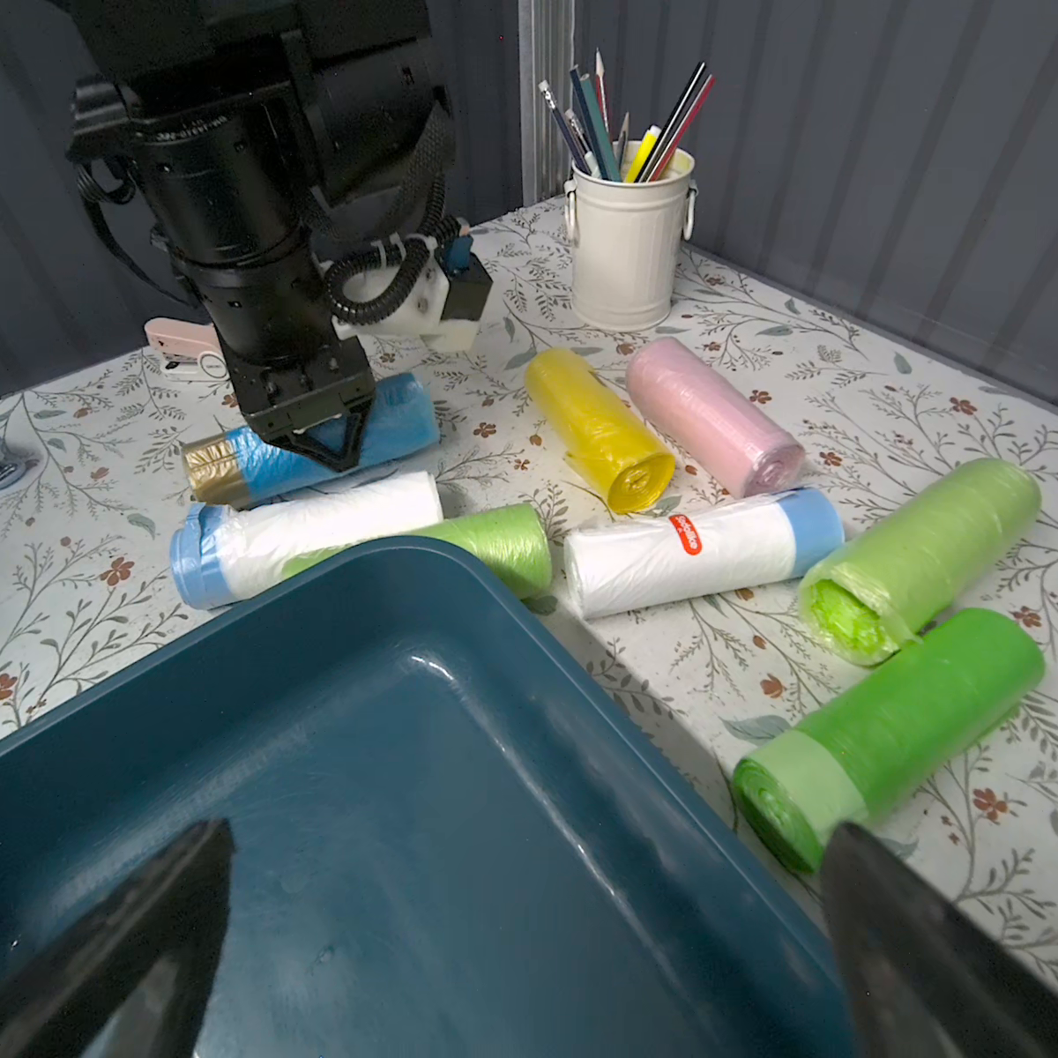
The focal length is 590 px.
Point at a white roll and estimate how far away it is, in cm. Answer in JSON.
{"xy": [637, 563], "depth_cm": 30.5}
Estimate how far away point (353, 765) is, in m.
0.272
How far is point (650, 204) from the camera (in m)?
0.453
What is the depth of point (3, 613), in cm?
34.6
